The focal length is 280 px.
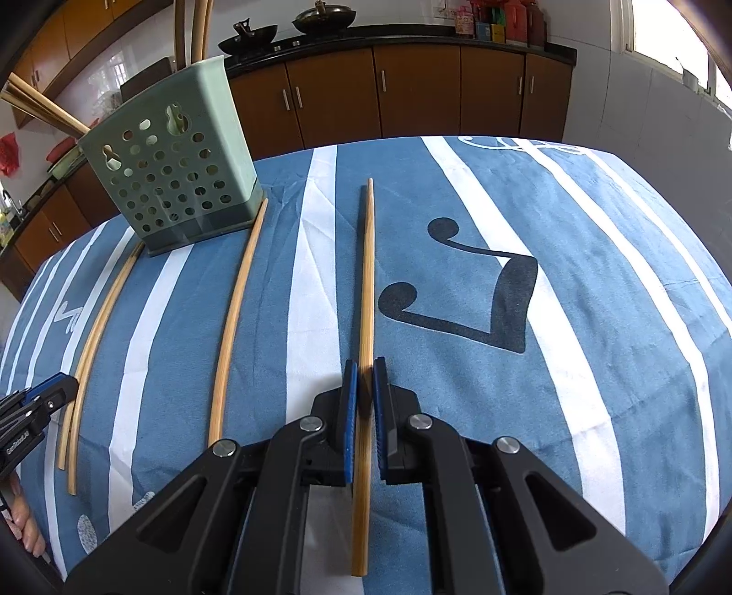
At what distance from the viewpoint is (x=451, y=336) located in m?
0.139

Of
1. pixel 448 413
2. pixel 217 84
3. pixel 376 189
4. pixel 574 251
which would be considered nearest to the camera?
pixel 448 413

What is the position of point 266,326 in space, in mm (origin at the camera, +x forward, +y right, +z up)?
(155, -57, -16)

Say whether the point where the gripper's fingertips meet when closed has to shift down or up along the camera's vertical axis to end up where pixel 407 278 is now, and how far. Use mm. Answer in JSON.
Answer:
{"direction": "up", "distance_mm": 47}

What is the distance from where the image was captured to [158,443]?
0.111 meters

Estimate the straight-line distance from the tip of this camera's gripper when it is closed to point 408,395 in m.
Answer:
0.036

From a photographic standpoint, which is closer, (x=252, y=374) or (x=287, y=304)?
(x=252, y=374)

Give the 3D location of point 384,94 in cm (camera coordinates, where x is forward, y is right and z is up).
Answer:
(104.7, 8.7, 92.8)

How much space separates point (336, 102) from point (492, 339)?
1.304 meters

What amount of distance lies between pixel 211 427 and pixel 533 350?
16.8 cm

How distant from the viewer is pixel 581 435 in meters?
0.094

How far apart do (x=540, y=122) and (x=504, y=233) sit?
5.412ft

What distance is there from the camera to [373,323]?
14.7 centimetres

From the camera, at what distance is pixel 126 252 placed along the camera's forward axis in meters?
0.235

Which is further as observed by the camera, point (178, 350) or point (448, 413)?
point (178, 350)

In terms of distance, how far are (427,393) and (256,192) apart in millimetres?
209

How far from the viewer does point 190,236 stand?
214 millimetres

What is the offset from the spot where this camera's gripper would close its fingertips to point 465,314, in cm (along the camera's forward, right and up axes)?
(1.7, 5.2, 2.7)

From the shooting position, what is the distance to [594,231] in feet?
0.591

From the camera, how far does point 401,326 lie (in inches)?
5.75

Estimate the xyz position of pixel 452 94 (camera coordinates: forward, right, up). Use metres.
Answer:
(1.060, 0.419, 0.979)

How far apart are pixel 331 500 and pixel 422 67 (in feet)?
4.718

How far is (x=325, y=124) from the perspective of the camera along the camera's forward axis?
3.715 feet

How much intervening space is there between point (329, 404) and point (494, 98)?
1.586 metres

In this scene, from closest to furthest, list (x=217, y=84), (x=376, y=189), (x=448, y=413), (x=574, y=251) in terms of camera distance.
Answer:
(x=448, y=413) → (x=217, y=84) → (x=574, y=251) → (x=376, y=189)

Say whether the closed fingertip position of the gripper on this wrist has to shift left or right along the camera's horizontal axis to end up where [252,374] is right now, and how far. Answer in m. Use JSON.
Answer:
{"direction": "left", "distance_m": 0.061}

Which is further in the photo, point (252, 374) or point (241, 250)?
point (241, 250)
